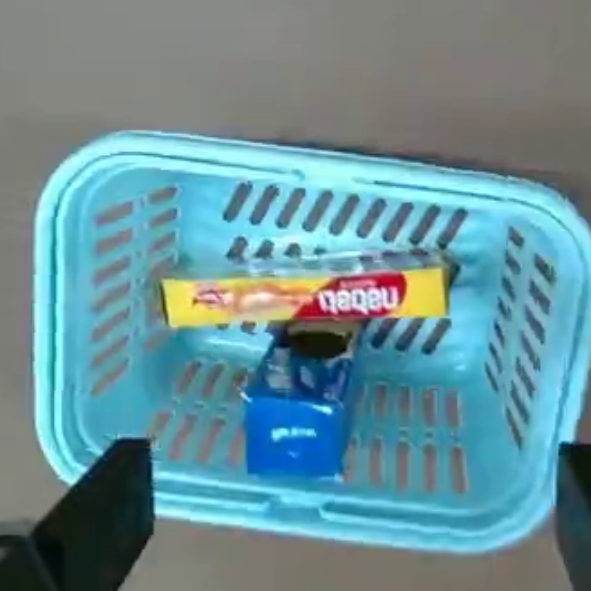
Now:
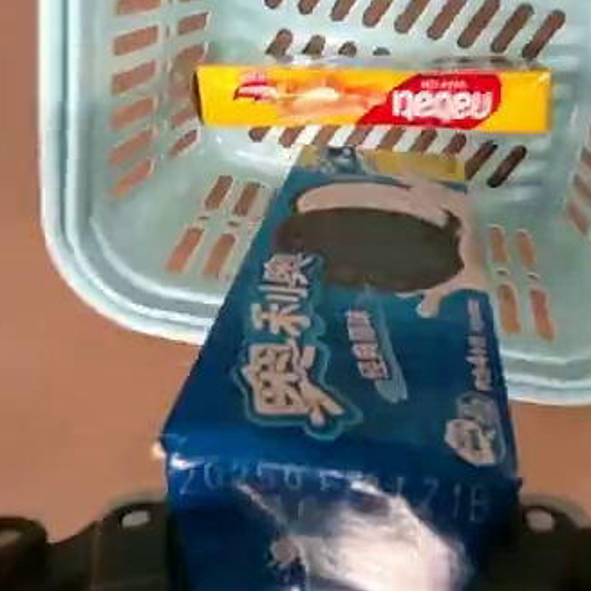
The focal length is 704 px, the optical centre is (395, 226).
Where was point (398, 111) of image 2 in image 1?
[324, 306]
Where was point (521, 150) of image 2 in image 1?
[446, 322]
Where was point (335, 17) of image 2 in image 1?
[280, 225]
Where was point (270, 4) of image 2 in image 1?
[227, 219]
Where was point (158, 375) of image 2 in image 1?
hidden
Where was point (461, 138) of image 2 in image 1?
[390, 319]
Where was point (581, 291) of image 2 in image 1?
[491, 447]
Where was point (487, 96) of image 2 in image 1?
[393, 291]
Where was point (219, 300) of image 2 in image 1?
[182, 476]
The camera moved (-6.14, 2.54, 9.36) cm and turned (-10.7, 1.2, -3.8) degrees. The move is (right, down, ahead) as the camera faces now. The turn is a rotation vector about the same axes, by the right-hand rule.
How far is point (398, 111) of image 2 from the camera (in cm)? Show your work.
Match in image 1: (324, 306)
Lens distortion: small
Without the rotation = (324, 306) rotated by (10.7, -1.2, 3.8) degrees = (309, 169)
Disparity in x = 309 - 398 = -89 px
Pixels from centre = 309 - 395 = -86 px
Depth = (focal length * move right - pixels from centre * move ahead) / disparity = (704 * (-6.14) - (-86) * 9.36) / (-89) = (-4322.56 - (-804.96)) / (-89) = -3517.6 / (-89) = 39.5 cm
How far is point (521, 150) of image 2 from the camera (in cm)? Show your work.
Match in image 1: (446, 322)
Lens distortion: small
Without the rotation = (446, 322) rotated by (10.7, -1.2, 3.8) degrees = (429, 193)
Disparity in x = 429 - 521 = -92 px
Pixels from centre = 429 - 395 = 34 px
Depth = (focal length * move right - pixels from centre * move ahead) / disparity = (704 * (-6.14) - 34 * 9.36) / (-92) = (-4322.56 - 318.24) / (-92) = -4640.8 / (-92) = 50.4 cm
